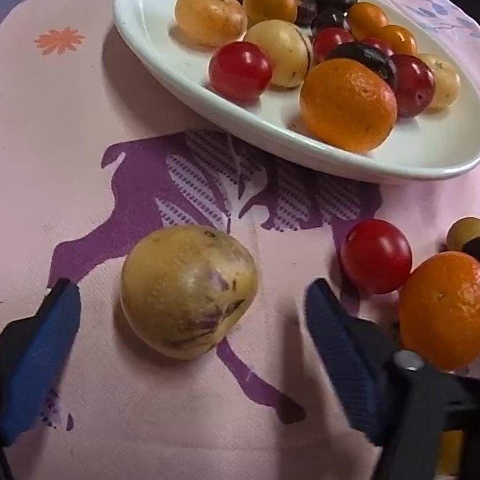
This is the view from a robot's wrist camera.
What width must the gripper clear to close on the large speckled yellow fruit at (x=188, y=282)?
36 mm
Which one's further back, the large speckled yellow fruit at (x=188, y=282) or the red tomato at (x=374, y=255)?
The red tomato
